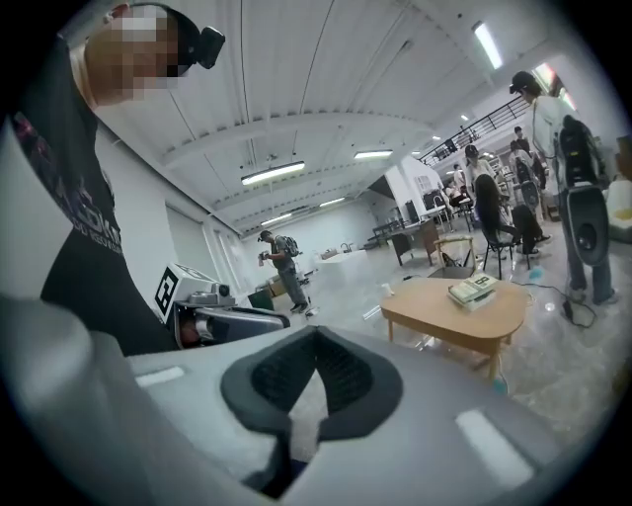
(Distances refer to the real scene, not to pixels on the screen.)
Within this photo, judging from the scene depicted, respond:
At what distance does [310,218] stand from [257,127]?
3.65 metres

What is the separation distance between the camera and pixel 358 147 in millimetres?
3151

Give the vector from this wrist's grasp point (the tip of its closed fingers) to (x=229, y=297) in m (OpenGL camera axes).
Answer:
(-0.137, -0.021, -0.112)

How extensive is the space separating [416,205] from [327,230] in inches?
121.31

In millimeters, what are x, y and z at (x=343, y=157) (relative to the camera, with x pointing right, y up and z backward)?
(659, 2439, -3425)

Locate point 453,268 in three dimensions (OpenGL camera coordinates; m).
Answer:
(1.260, -0.144, -1.094)

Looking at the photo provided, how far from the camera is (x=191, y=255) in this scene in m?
2.08

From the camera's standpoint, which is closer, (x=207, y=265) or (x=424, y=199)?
(x=207, y=265)

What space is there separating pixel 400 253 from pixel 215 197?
13.698 feet

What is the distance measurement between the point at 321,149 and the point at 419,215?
11.715 ft

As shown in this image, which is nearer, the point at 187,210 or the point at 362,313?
the point at 362,313

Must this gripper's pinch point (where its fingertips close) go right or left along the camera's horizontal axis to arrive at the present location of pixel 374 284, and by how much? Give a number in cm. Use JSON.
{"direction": "right", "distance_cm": 109.8}

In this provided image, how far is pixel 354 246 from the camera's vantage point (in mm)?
5445

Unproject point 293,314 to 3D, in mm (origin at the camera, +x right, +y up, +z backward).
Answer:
(-472, -1240, -2838)

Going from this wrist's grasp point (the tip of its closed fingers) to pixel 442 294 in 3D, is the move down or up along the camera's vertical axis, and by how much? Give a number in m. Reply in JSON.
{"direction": "down", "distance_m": 0.222}

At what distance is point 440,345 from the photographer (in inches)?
33.32

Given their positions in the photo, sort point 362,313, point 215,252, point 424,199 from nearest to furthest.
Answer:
point 362,313
point 215,252
point 424,199

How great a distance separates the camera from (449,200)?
3.70 m

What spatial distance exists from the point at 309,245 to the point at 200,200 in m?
3.44

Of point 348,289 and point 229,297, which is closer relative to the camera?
point 229,297

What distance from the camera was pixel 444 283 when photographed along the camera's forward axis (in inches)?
35.62

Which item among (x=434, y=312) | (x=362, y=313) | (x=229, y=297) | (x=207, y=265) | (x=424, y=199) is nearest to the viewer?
(x=229, y=297)

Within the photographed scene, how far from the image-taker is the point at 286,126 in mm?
1643

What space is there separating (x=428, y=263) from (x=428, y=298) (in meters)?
2.05

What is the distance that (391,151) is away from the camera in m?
3.12

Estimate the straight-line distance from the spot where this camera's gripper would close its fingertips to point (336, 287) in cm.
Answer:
351.4

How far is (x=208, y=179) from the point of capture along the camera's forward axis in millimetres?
2181
